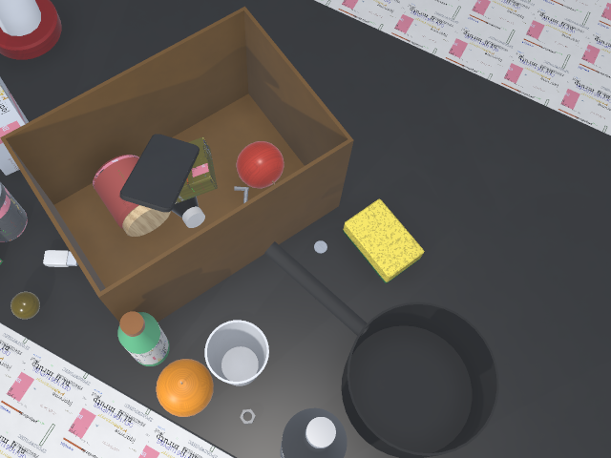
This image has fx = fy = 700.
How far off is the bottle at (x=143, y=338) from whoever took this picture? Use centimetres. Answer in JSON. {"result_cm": 90.8}
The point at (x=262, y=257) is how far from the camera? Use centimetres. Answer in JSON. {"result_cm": 109.2}
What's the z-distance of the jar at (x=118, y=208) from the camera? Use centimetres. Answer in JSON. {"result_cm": 103.1}
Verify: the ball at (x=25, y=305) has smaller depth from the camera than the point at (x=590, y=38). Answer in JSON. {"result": true}
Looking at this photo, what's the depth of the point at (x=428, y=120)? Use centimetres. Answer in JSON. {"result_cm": 119.5}
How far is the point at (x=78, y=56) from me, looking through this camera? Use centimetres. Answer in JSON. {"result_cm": 121.1}
